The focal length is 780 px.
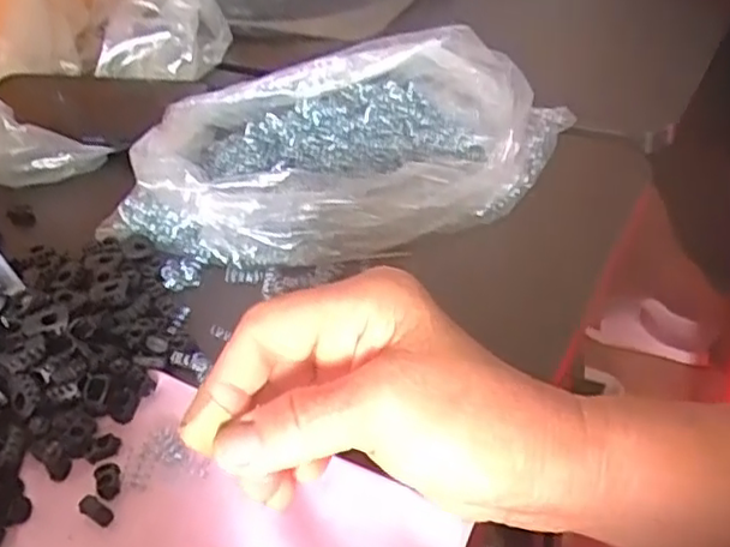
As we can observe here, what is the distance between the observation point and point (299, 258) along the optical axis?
0.402m

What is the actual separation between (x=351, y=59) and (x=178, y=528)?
0.909 feet

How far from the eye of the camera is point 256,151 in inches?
17.57

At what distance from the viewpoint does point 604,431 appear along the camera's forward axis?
0.866ft

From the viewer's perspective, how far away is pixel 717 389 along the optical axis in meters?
1.125

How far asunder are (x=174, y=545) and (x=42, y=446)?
82 millimetres

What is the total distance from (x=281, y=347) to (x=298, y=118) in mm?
229

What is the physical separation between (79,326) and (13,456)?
6.5 centimetres

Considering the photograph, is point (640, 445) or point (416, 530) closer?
point (640, 445)

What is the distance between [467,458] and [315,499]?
8.6 centimetres

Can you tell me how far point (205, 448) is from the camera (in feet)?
0.875

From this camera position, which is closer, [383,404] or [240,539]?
[383,404]

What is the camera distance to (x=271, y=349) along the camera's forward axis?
269mm

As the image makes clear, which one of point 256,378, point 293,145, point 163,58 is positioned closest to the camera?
point 256,378

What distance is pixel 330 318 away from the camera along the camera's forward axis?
262mm

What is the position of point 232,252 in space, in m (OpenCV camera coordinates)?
(-0.071, -0.011, 0.414)

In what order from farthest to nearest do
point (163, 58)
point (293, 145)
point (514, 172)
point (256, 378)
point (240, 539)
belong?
point (163, 58) → point (293, 145) → point (514, 172) → point (240, 539) → point (256, 378)

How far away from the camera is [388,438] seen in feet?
0.806

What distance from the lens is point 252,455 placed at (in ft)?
0.854

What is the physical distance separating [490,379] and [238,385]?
8.7 centimetres

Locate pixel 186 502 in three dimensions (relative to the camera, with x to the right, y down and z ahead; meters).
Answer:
(-0.073, 0.093, 0.317)

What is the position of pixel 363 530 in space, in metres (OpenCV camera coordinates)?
(-0.001, 0.098, 0.297)

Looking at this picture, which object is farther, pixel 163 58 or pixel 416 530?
pixel 163 58
